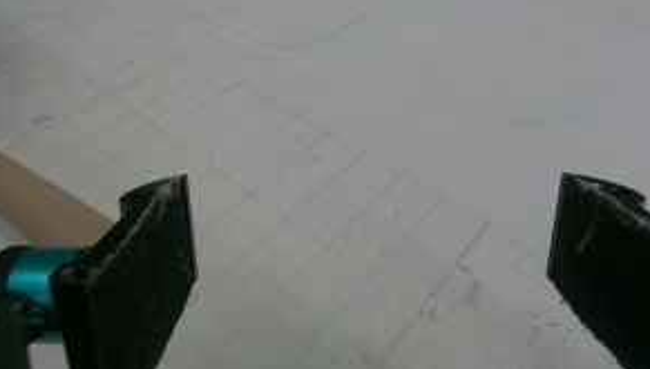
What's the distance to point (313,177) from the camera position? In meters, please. Point (313,177) sits about 0.198 meters away.
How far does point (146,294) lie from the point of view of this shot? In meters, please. It's roughly 0.078 meters from the lens.
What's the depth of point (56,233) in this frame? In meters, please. 0.160 meters, roughly.
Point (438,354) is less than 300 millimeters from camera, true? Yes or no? yes
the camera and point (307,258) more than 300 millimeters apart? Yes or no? no
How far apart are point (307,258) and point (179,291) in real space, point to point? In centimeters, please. Straight line: 8.2 centimeters.
